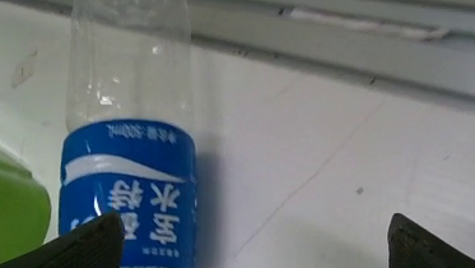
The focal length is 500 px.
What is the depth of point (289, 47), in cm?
26.7
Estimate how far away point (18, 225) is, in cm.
31.0
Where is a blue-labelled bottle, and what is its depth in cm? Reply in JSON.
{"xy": [129, 149], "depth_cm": 22.5}
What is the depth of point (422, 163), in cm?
20.7
